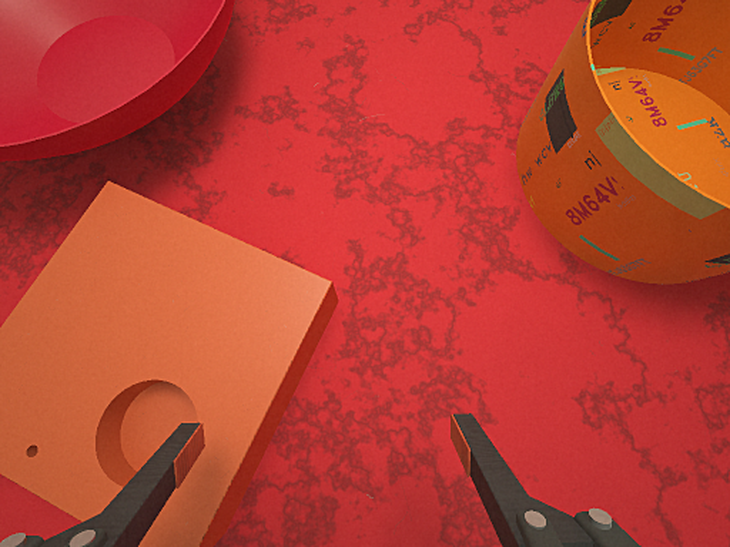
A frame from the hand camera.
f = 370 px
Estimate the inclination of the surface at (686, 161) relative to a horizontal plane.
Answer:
Roughly 0°
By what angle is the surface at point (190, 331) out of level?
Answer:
Roughly 0°
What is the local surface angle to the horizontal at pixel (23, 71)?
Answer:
Roughly 32°
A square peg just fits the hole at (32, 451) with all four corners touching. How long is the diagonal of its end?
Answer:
Roughly 5mm
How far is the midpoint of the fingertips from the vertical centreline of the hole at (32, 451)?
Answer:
Roughly 142mm
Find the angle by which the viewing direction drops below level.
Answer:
Roughly 74°
